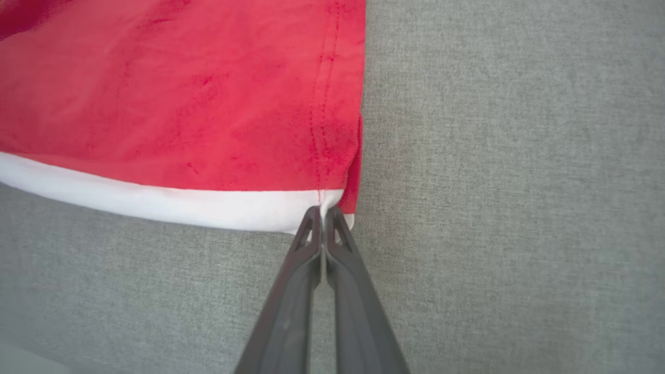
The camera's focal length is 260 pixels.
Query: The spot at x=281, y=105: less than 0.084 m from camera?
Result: No
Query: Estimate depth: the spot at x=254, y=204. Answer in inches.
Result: It's about 4.3 in away.
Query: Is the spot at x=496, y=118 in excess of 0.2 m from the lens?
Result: No
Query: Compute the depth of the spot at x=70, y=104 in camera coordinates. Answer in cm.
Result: Estimated at 13.0 cm.
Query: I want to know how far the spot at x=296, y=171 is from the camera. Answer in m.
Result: 0.109 m.
